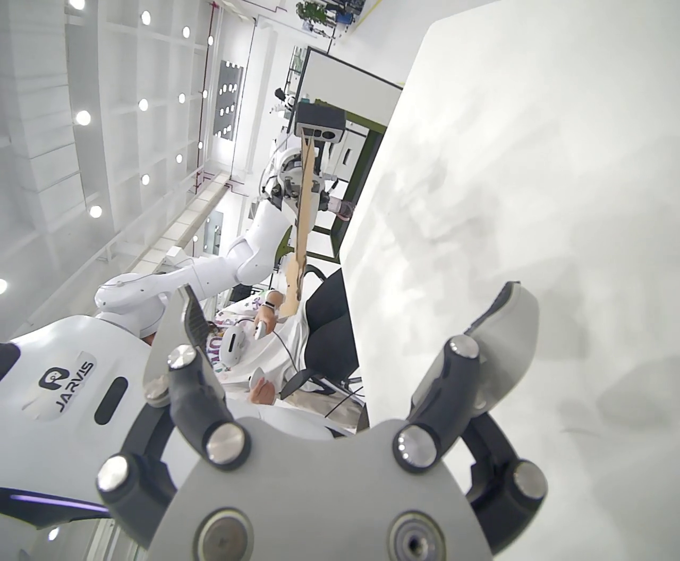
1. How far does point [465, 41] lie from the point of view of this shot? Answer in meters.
0.370 m
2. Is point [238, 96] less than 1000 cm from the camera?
yes
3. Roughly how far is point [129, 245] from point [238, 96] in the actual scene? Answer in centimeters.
401.0 cm
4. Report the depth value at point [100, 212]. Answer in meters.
4.097 m
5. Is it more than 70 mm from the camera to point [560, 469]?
yes
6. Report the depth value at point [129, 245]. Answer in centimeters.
475.9 cm
